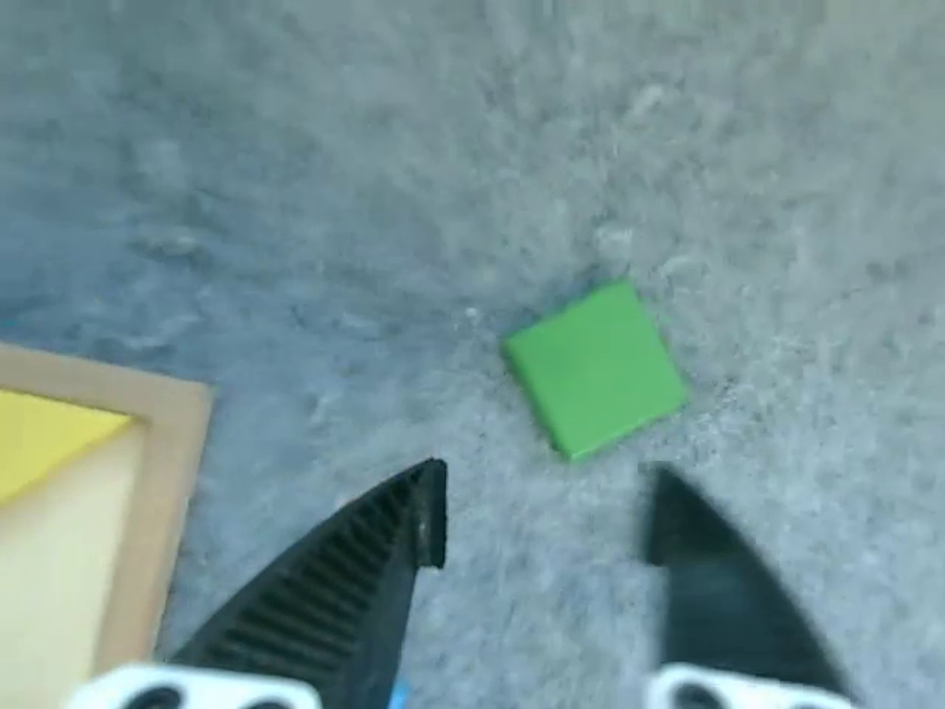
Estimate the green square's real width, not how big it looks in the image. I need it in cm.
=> 3.8 cm
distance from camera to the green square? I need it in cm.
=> 16.9 cm
